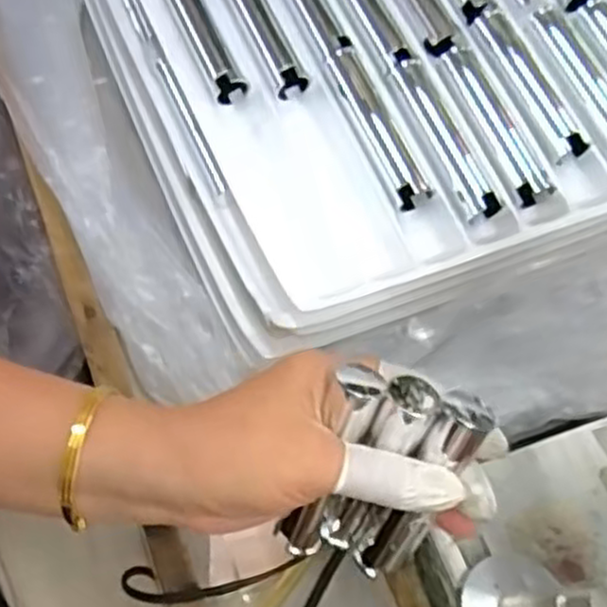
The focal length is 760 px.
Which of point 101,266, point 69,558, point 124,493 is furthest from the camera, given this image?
point 69,558

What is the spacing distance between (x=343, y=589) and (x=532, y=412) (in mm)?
139

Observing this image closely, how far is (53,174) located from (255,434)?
21.5cm

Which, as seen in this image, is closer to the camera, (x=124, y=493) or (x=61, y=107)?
(x=124, y=493)

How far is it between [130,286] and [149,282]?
0.016 meters

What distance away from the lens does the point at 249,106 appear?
403mm

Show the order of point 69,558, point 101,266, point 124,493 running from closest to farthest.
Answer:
point 124,493
point 101,266
point 69,558

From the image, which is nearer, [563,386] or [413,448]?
[413,448]

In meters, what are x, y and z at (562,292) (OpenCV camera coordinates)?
(0.132, -0.006, 0.414)

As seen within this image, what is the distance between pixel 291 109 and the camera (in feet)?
1.332

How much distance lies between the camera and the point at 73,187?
0.418 meters

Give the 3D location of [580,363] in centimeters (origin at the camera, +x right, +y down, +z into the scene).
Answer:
(14.4, 3.2, 42.1)

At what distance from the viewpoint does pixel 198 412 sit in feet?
0.972

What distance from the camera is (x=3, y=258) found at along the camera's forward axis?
72.7 centimetres

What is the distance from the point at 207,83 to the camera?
15.47 inches

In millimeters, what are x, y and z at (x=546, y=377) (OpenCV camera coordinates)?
(127, 40, 423)

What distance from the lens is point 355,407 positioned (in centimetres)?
30.3

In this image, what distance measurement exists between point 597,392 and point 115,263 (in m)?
0.268

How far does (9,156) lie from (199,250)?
1.461 ft

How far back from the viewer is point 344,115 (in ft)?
1.337

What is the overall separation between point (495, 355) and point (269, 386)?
0.168 metres

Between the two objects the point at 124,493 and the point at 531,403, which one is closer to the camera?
the point at 124,493

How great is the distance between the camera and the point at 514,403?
1.387 ft
